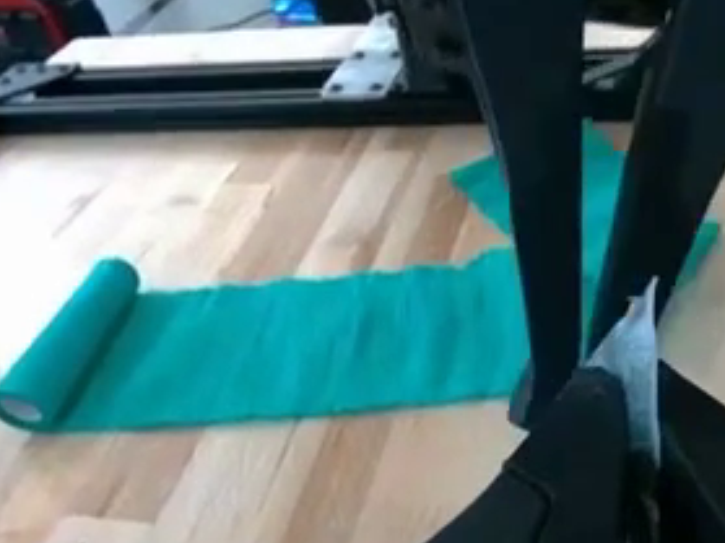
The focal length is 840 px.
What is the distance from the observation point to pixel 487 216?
0.489 metres

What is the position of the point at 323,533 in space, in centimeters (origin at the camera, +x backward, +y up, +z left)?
(-34.6, -10.4, 1.4)

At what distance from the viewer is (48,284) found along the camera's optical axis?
53.7cm

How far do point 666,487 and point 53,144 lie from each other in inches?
26.58

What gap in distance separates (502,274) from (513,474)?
0.376 meters

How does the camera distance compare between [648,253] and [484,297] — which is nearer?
[648,253]

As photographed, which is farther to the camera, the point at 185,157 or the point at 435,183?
the point at 185,157

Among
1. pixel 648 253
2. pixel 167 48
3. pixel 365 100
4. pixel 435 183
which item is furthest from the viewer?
pixel 167 48

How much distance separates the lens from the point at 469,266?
0.453 m

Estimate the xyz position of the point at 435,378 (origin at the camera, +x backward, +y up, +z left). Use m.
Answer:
(-0.397, -0.050, -0.035)

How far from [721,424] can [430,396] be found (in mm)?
314

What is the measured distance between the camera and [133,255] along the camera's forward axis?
0.542m

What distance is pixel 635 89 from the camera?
1.718 ft

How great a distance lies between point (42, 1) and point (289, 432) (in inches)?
95.23

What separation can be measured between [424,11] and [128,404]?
34.3 cm

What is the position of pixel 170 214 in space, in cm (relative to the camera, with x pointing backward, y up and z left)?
(-57.2, 3.7, 11.9)

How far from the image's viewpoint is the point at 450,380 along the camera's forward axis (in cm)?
39.5

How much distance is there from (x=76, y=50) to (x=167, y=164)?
10.21 inches

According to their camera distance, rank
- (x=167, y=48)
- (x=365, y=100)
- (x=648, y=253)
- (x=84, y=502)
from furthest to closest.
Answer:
(x=167, y=48), (x=365, y=100), (x=84, y=502), (x=648, y=253)

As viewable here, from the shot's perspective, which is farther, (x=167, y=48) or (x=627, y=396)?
(x=167, y=48)

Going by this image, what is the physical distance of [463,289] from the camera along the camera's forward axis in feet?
1.448

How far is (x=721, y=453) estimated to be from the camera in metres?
0.071

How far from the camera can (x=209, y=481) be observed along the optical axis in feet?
1.261
